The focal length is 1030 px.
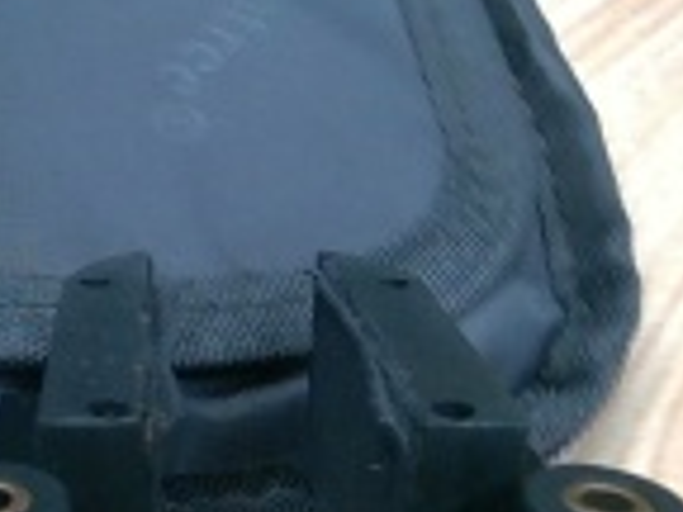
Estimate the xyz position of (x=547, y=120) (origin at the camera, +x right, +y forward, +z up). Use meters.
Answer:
(0.023, 0.129, 0.016)

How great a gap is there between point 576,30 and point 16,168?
3.51 inches

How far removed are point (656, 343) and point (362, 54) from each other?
0.164 feet

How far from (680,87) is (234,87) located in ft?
0.22

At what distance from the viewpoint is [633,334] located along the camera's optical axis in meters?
0.12

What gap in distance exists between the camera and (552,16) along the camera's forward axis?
16.5cm

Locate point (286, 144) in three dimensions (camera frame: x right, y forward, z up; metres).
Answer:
(-0.007, 0.124, 0.013)

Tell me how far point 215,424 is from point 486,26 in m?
0.07

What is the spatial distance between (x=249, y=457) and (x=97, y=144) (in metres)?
0.04

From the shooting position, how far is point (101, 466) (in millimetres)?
71

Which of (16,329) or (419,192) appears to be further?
(419,192)

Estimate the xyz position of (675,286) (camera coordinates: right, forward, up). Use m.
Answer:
(0.041, 0.140, -0.004)

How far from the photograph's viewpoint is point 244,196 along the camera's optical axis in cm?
11.8

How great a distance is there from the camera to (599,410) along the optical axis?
112mm

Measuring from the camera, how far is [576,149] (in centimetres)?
12.4

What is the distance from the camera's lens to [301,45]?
0.444 feet

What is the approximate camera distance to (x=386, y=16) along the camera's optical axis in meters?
0.14

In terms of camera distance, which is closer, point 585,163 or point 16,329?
point 16,329

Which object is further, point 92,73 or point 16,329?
point 92,73

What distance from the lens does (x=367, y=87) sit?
13.1 centimetres

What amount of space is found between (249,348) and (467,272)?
25mm
